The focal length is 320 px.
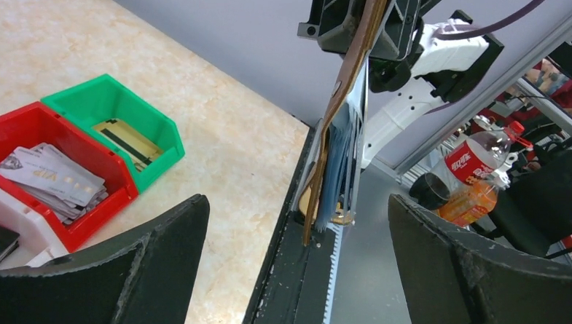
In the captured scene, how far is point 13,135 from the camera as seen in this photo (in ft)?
1.403

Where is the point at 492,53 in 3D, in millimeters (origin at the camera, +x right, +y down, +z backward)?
(305, -160, -447)

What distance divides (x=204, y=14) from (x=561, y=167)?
9.272ft

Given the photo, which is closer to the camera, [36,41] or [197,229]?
[197,229]

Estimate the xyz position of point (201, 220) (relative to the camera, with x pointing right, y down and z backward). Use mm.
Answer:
(-38, 26, -141)

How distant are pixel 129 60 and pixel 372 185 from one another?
2.223 ft

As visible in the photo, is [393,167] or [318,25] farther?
[393,167]

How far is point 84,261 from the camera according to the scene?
7.3 centimetres

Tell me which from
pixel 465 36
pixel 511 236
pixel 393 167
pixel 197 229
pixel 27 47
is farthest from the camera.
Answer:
pixel 511 236

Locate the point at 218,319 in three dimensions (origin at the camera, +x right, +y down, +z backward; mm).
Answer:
(-97, 228, -457)

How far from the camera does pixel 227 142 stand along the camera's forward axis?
69.6 cm

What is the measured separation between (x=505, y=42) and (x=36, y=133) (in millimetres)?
939

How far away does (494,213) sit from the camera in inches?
85.63

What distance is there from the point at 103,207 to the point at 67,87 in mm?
290

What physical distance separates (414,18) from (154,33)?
2.558 feet

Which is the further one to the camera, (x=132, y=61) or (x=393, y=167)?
(x=393, y=167)

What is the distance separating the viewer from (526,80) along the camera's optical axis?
888mm

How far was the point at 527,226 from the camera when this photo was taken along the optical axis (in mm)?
2282

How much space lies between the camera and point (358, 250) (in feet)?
2.237

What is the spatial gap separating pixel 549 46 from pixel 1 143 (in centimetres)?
103.2

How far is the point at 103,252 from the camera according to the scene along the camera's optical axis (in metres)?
0.082

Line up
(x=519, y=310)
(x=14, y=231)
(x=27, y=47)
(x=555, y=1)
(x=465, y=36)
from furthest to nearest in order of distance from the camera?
(x=555, y=1) > (x=27, y=47) > (x=465, y=36) > (x=14, y=231) > (x=519, y=310)

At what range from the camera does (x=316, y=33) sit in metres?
0.217
